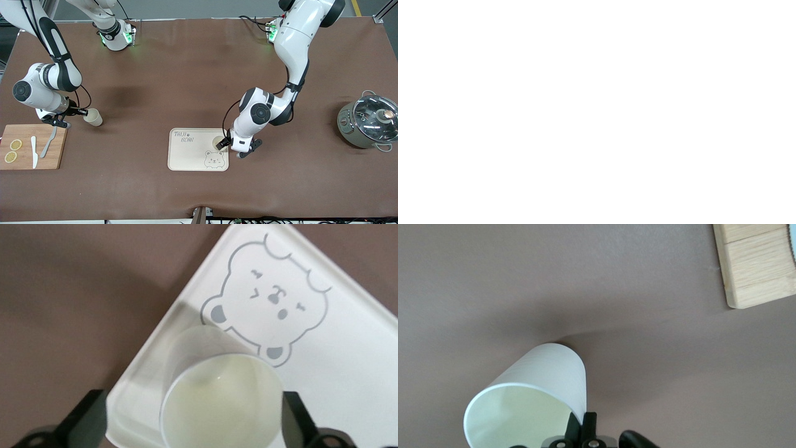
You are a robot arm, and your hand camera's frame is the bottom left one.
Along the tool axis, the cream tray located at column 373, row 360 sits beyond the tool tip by 12.4 cm.
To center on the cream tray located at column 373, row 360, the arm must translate right.
